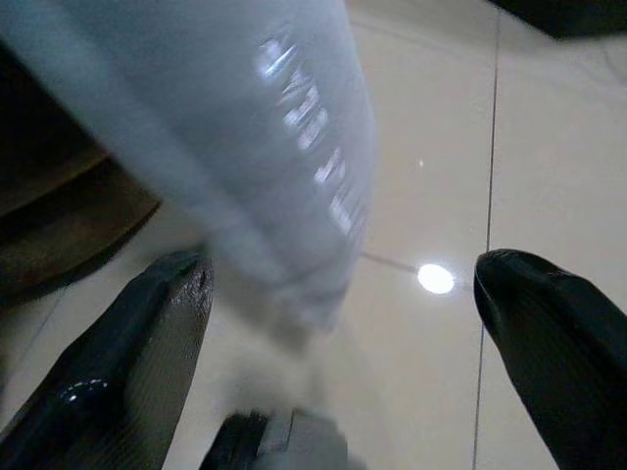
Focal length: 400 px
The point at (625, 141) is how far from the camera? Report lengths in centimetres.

about 83.6 centimetres

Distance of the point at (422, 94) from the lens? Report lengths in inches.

about 32.1 inches

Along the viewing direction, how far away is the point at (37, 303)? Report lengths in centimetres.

about 53.2 centimetres

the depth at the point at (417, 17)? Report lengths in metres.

about 0.937 metres

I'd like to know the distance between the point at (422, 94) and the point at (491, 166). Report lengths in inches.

about 8.0 inches

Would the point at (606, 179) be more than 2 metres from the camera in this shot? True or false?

false

